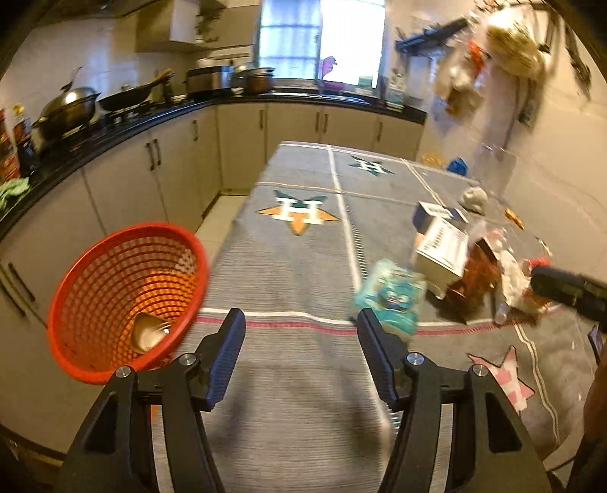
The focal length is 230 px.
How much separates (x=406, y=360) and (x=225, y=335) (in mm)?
73

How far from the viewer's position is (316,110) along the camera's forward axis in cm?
130.6

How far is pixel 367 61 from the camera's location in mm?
1445

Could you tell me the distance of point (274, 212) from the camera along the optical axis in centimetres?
29.5

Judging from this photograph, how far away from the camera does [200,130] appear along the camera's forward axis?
1.174m

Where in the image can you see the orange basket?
[76, 288]

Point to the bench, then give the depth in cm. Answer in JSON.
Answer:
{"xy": [296, 266], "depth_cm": 22.7}

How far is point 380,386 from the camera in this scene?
0.239 ft

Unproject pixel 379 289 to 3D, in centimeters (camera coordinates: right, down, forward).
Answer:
(6.6, 3.2, 19.1)

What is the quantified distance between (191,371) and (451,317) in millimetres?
226

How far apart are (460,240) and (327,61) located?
176.0 cm

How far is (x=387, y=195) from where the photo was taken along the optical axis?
1.235ft

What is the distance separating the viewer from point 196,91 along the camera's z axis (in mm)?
1199

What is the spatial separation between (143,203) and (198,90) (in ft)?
3.222

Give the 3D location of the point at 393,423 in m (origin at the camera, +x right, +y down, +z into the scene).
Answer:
(0.062, 0.115, 0.116)

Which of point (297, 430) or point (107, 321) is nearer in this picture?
point (297, 430)

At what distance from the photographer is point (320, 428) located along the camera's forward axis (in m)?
0.116

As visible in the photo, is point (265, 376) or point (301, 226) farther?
point (301, 226)

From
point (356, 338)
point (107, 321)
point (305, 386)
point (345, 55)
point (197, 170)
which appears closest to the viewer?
point (305, 386)
